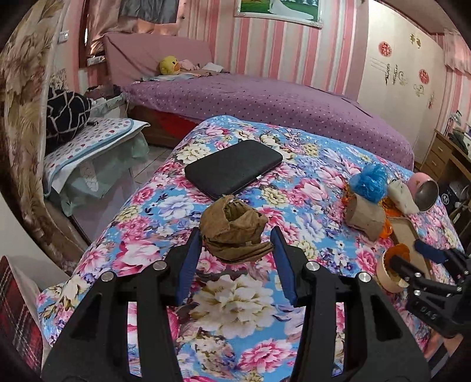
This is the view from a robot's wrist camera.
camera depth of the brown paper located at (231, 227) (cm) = 10.4
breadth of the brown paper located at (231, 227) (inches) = 1.6
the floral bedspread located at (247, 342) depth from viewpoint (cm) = 10.0
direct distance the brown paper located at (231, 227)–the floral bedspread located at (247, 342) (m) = 0.095
